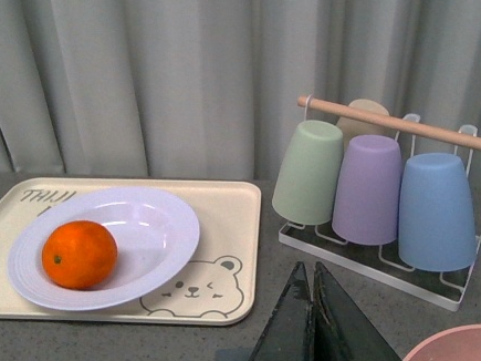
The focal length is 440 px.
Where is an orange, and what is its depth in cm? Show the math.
Pixel: (80, 251)
Edges: (42, 254), (116, 254)
Span in pixels = 116 - 42 = 74 px
Physical span: about 7.6 cm
Depth = focal length * physical span / span in pixels = 440 * 7.6 / 74 = 45.2 cm
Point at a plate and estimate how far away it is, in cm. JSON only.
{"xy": [154, 226], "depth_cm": 59.9}
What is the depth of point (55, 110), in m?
0.694
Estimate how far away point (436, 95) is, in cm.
66.1
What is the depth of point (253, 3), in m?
0.605
